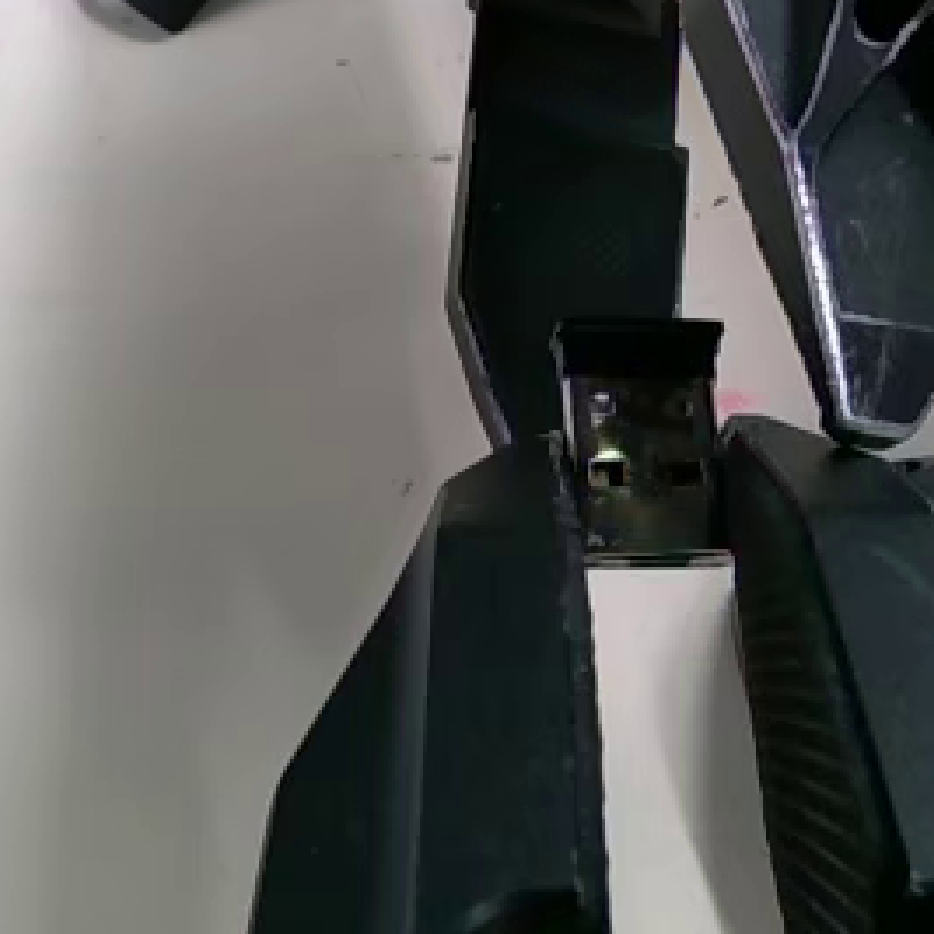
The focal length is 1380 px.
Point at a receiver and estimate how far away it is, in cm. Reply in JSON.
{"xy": [645, 456], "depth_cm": 9.6}
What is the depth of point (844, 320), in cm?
9.6
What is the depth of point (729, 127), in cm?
10.0
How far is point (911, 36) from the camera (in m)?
0.09
